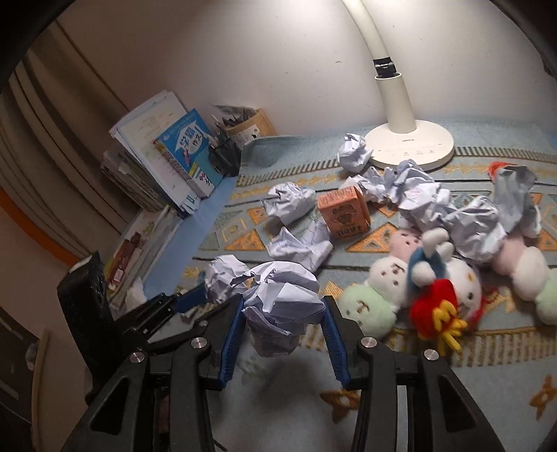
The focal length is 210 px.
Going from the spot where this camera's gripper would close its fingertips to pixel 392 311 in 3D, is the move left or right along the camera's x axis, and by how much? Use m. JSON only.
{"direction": "right", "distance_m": 0.084}

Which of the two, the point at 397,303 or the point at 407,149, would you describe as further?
the point at 407,149

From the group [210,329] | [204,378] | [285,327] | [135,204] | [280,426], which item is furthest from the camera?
[135,204]

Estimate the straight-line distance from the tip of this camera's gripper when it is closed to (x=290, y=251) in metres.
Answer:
0.094

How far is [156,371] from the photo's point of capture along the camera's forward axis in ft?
0.200

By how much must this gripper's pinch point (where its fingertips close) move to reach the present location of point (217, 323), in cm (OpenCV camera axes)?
(-3.1, -0.1, -3.7)

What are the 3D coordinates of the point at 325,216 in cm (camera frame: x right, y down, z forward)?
(4.5, -3.0, 21.2)

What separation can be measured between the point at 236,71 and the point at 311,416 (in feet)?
1.878

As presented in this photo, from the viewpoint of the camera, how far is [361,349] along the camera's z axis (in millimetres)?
71

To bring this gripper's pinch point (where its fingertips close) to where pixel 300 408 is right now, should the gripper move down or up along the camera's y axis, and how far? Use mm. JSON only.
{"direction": "down", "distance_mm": 102}

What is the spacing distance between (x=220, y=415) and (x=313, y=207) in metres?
0.289

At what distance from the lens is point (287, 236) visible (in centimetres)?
23.5

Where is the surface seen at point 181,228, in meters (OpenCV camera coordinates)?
(-0.247, -0.045, 0.495)

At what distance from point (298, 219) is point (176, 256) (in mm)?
282

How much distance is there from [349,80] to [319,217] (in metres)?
0.279

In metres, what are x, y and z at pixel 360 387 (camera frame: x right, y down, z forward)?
(0.029, 0.051, 0.062)

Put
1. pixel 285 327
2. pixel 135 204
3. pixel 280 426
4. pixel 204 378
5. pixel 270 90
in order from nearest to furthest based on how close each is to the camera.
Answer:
pixel 204 378 → pixel 285 327 → pixel 280 426 → pixel 270 90 → pixel 135 204

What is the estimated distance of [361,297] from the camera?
0.155 m

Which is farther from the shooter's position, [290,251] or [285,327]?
[290,251]

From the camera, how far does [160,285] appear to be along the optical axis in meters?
0.383

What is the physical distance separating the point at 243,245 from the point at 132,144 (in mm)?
349

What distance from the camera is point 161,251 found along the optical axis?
1.561 feet

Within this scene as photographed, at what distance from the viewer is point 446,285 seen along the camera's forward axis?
104 millimetres

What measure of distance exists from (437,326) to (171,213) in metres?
0.550

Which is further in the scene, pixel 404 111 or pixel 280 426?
pixel 404 111

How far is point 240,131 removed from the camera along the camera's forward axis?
38.7cm

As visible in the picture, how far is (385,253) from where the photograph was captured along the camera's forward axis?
19.9 cm
